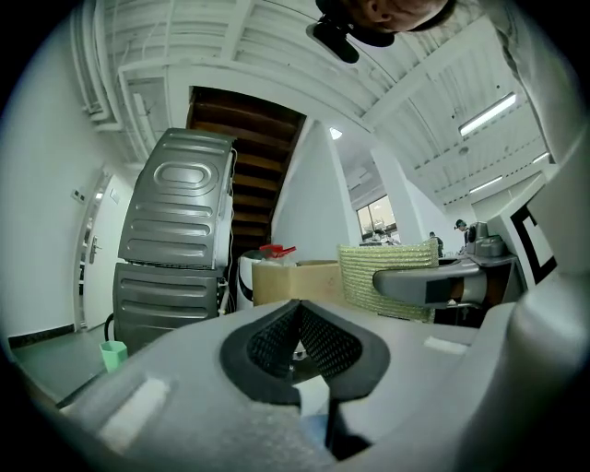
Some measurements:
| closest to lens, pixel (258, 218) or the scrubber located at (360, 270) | The scrubber located at (360, 270). |
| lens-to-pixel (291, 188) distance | 1.89 metres. |
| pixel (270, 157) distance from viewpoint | 1.64 metres. |
